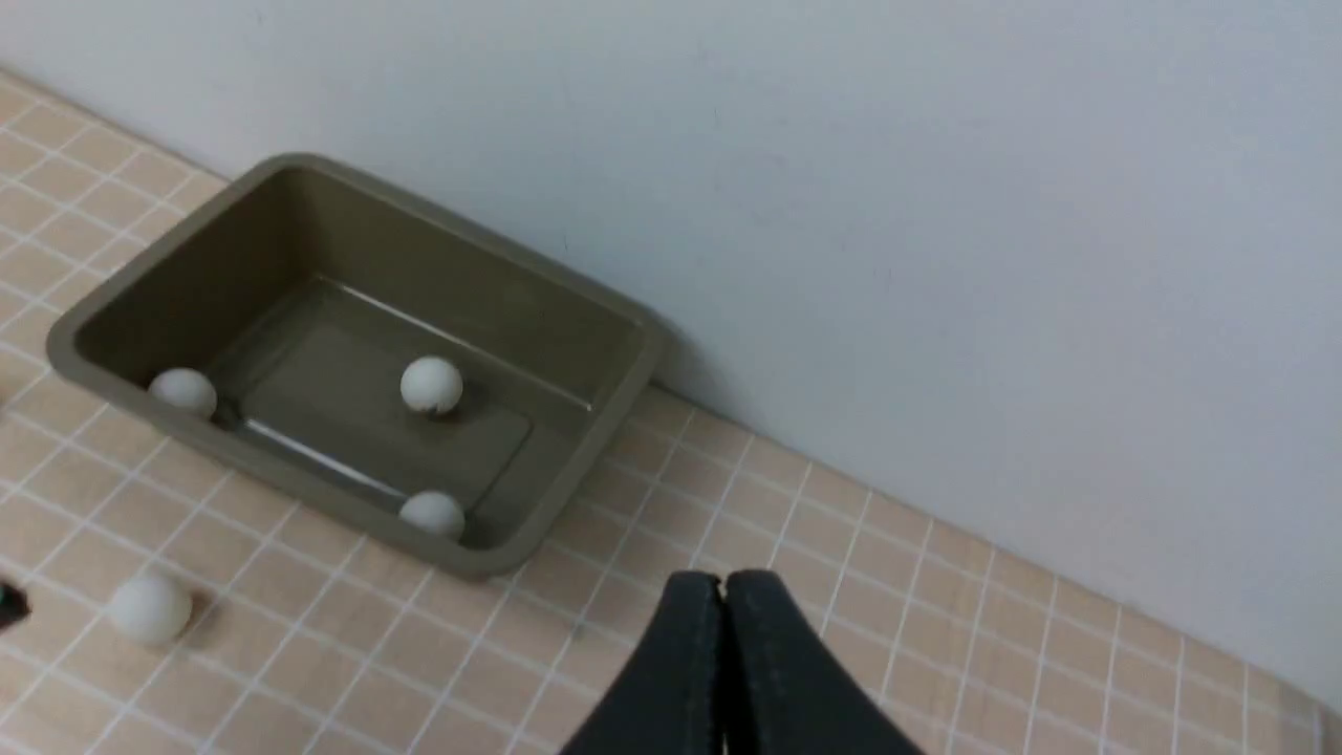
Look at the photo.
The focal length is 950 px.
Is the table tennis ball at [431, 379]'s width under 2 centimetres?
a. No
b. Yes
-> a
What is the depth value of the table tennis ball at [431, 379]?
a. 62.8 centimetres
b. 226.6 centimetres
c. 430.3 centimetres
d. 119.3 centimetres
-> a
